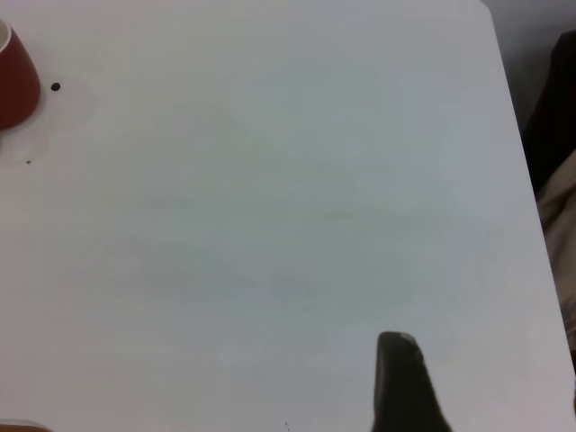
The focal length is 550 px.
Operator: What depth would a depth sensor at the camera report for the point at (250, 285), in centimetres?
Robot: About 49.5 centimetres.
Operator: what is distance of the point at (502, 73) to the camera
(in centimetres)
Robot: About 64.7 centimetres.
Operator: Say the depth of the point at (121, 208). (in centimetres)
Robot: About 52.3 centimetres.
